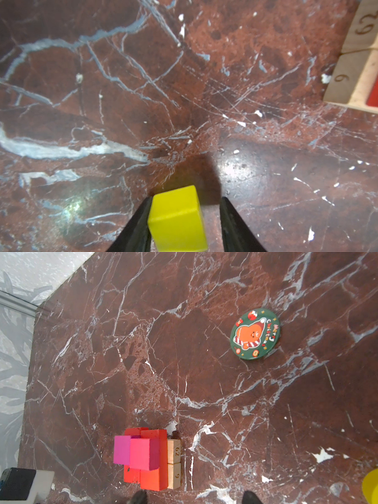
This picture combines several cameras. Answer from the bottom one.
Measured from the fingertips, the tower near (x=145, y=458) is 11.1 cm away.
